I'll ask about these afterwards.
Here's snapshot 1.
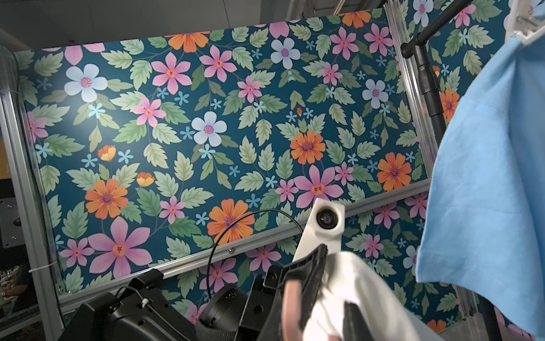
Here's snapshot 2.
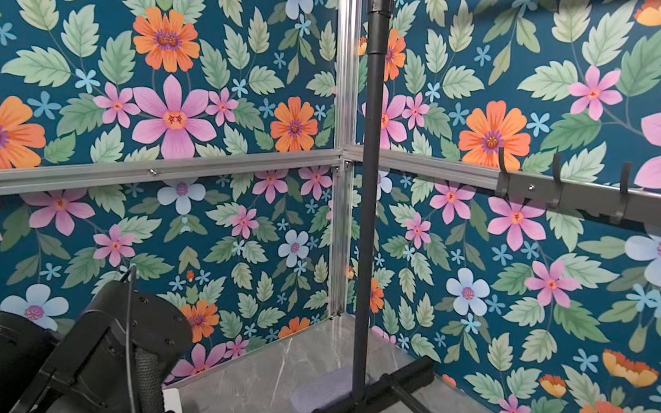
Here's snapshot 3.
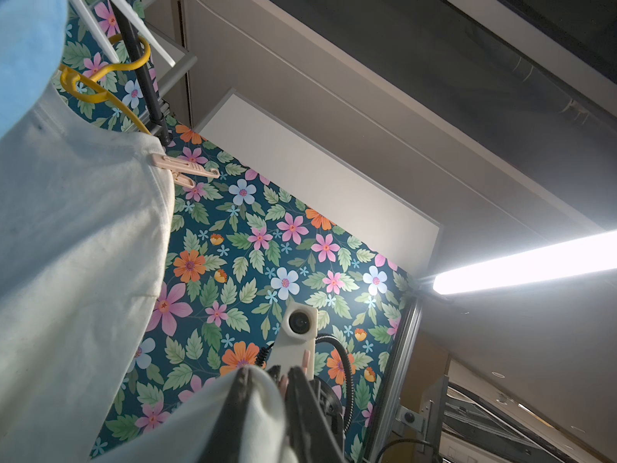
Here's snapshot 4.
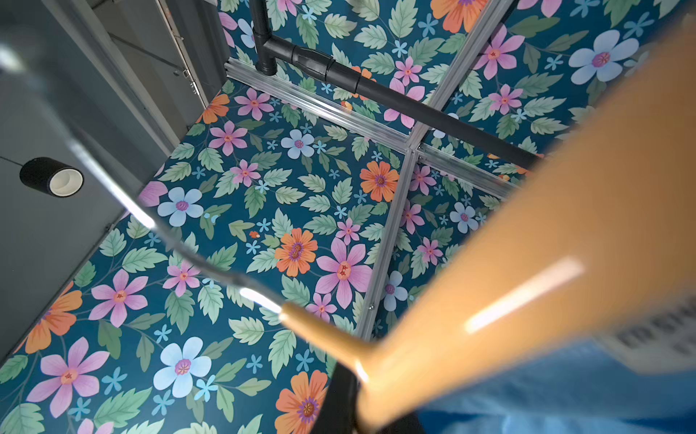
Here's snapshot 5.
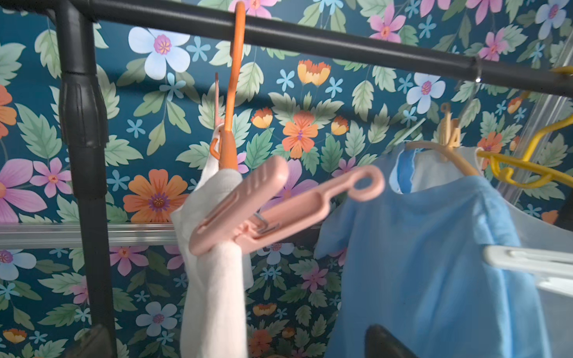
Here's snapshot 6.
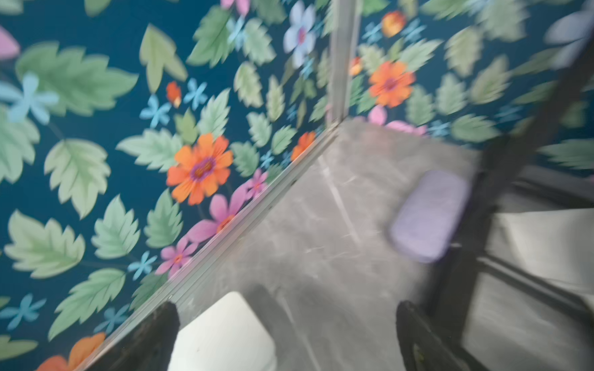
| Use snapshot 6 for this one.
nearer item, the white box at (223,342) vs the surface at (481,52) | the white box at (223,342) |
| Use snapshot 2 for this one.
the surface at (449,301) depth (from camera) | 70.5 centimetres |
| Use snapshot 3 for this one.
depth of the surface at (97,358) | 17.5 centimetres |
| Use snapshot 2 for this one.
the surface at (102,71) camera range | 56.6 centimetres |
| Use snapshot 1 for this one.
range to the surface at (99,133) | 71.0 centimetres |
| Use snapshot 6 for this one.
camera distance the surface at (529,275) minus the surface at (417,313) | 15.9 centimetres |
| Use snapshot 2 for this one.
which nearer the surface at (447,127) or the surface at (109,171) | the surface at (109,171) |
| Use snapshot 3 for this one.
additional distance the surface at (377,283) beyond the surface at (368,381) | 12.6 centimetres |
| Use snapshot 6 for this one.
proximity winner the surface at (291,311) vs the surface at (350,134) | the surface at (291,311) |
